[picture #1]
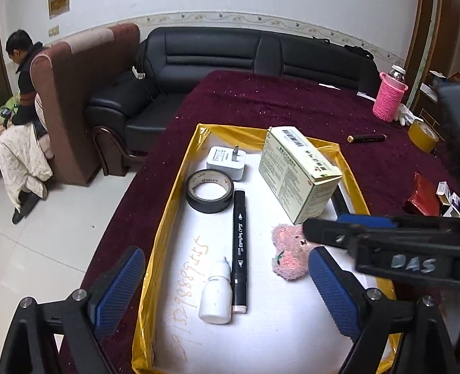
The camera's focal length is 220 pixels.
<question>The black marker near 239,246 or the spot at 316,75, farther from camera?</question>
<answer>the spot at 316,75</answer>
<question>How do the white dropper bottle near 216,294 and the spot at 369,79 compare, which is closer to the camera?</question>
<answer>the white dropper bottle near 216,294</answer>
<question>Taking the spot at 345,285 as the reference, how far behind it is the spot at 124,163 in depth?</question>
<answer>roughly 47.0 inches</answer>
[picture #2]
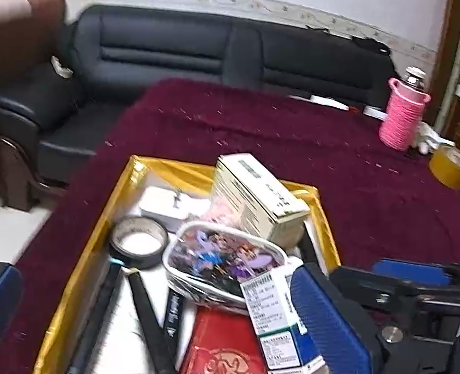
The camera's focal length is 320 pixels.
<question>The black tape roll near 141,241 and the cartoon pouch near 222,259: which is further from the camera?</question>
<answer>the black tape roll</answer>
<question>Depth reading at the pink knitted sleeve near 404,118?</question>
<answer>roughly 24.3 inches</answer>
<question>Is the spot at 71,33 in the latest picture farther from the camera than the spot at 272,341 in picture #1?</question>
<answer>yes</answer>
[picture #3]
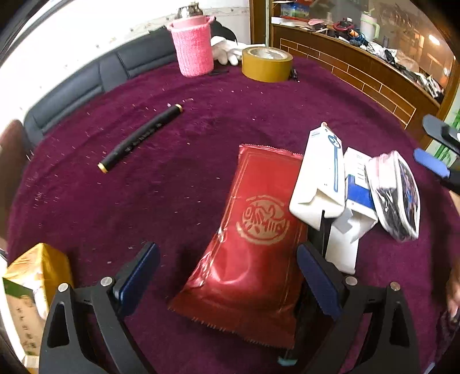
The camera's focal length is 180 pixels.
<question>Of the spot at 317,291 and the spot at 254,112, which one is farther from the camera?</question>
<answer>the spot at 254,112</answer>
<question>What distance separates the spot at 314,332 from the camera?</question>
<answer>roughly 3.6 inches</answer>
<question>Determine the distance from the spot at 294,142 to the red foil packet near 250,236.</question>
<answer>roughly 5.3 inches</answer>
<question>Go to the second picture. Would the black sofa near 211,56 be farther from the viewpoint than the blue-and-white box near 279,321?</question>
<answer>yes</answer>
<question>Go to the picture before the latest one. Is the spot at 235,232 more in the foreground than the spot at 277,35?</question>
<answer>yes</answer>
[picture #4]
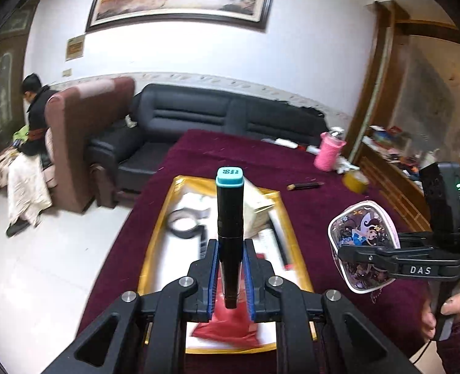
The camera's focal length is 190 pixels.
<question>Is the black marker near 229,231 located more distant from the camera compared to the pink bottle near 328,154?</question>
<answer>no</answer>
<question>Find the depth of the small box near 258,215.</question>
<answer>roughly 12.1 inches</answer>
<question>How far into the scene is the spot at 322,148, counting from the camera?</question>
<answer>roughly 26.2 inches</answer>
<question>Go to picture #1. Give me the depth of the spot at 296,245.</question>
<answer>roughly 7.7 inches</answer>
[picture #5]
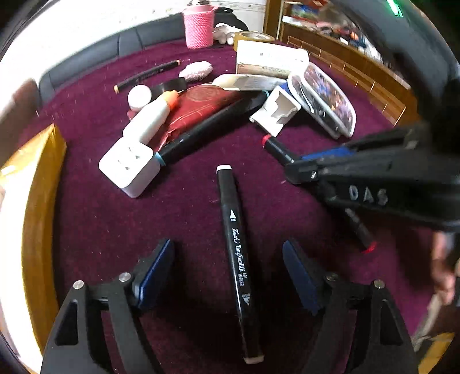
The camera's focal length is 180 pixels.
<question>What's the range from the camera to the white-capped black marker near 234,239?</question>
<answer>roughly 4.3 inches</answer>
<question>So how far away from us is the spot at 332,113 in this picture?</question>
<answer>roughly 5.7 inches</answer>
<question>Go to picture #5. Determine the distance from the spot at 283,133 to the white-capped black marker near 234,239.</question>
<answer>roughly 5.0 inches</answer>
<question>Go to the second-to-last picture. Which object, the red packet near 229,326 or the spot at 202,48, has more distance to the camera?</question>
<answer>the spot at 202,48</answer>
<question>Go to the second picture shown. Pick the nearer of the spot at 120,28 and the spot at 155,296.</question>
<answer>the spot at 155,296</answer>
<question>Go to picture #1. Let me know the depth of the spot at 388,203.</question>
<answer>roughly 11.2 inches</answer>
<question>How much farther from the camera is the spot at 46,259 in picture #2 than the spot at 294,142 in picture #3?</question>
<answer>2.4 inches</answer>
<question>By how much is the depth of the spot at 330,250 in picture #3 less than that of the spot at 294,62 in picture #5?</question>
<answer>2.1 inches</answer>
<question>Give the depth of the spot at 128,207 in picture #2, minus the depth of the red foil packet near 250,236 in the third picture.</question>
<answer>8.1 inches</answer>
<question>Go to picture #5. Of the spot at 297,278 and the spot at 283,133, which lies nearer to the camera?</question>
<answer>the spot at 297,278</answer>
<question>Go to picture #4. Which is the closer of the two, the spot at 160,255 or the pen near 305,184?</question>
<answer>the spot at 160,255</answer>
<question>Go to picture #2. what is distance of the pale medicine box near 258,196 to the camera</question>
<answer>roughly 11.2 inches</answer>
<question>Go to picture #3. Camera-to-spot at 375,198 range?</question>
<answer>roughly 4.0 inches</answer>
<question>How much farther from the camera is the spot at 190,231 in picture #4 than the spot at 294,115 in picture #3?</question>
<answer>3.0 inches</answer>
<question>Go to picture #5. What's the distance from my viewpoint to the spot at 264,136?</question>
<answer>roughly 6.7 inches</answer>
